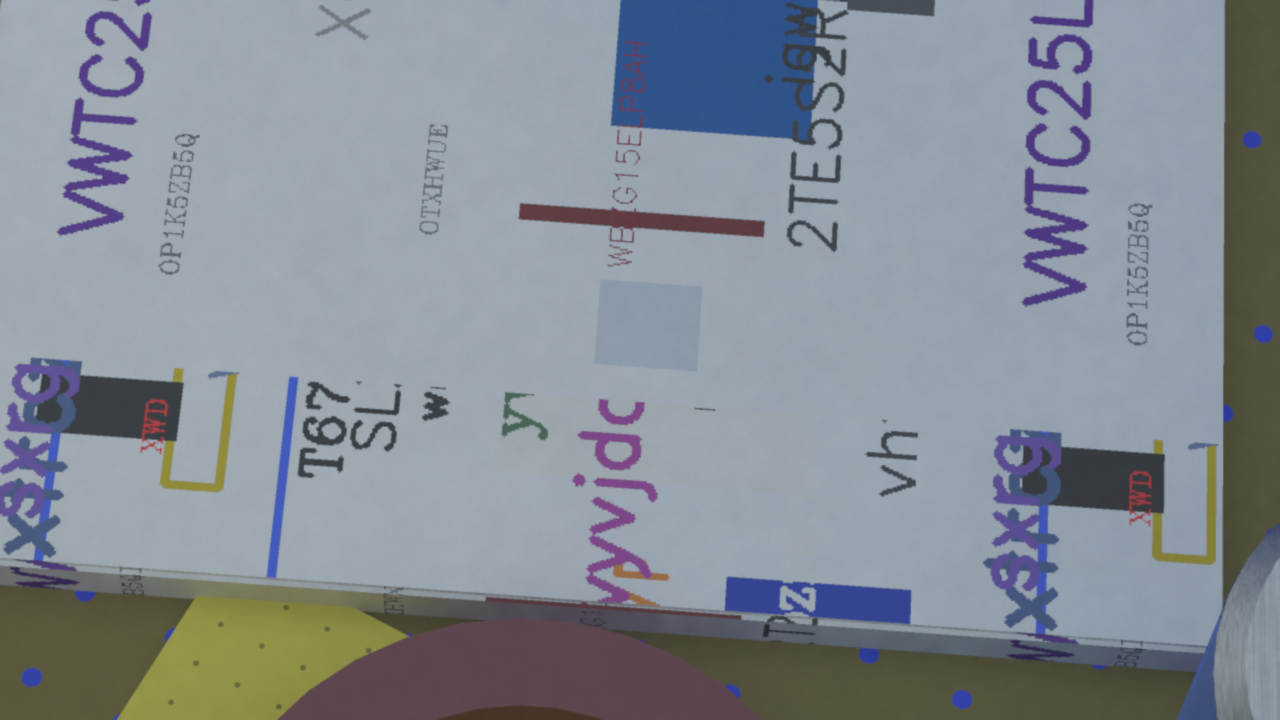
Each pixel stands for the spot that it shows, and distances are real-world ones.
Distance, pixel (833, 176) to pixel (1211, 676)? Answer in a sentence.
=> I get 0.171 meters.
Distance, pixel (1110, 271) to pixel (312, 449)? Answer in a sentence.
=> I get 0.145 meters.
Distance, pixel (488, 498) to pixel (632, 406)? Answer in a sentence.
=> I get 0.031 meters.
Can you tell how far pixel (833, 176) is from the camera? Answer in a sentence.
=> The depth is 0.753 meters.
